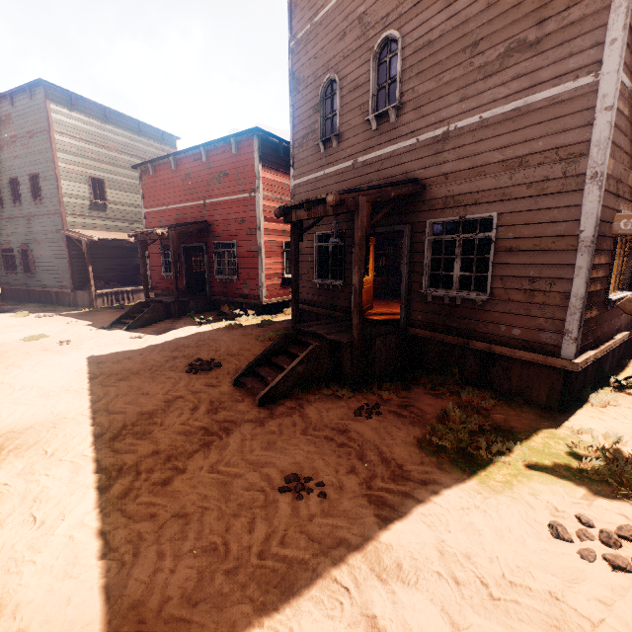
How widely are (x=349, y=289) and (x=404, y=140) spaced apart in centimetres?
378

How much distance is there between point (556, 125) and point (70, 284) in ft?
69.1

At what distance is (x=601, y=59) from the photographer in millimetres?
4254

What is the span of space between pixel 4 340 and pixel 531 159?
48.8 ft

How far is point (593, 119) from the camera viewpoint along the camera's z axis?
438cm

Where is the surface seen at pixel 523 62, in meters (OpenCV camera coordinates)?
(3.27, -3.99, 4.97)

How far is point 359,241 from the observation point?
5.73m

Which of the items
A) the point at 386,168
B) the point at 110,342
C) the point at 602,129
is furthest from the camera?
the point at 110,342

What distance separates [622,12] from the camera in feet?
13.3

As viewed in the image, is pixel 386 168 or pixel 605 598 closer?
pixel 605 598

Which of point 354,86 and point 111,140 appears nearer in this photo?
point 354,86

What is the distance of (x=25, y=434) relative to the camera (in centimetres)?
481

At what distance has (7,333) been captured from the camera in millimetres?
11297

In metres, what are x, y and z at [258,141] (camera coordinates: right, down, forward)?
(-2.08, -6.27, 11.36)

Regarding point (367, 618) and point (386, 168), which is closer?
point (367, 618)

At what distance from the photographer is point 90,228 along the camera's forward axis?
700 inches

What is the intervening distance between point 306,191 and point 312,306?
3.63 m

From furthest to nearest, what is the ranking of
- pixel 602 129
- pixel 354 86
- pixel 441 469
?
pixel 354 86 > pixel 602 129 > pixel 441 469

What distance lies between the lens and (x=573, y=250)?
473 centimetres

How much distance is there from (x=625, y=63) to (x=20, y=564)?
29.5ft

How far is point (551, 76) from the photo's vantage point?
15.4ft

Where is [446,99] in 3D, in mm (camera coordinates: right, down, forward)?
(2492, -4129, 6020)

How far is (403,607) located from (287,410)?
335cm
